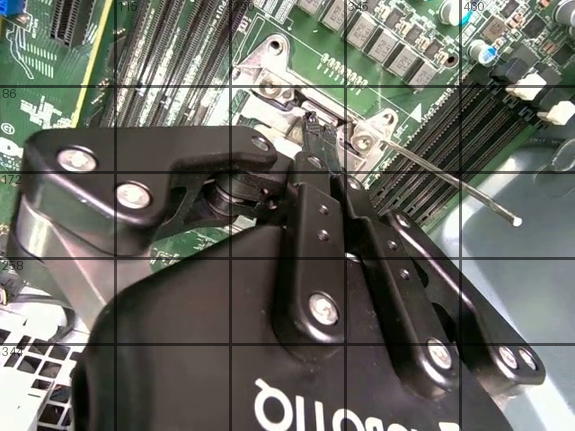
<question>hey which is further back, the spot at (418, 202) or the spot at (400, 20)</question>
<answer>The spot at (418, 202).</answer>
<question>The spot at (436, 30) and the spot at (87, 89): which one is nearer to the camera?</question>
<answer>The spot at (87, 89).</answer>
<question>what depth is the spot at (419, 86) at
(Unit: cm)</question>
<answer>13.9 cm.</answer>
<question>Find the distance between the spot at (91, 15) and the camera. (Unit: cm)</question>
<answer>12.5 cm.</answer>
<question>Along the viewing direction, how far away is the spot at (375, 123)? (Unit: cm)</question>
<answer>15.2 cm.</answer>
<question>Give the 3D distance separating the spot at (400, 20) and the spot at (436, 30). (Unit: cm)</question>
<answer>1.5 cm.</answer>
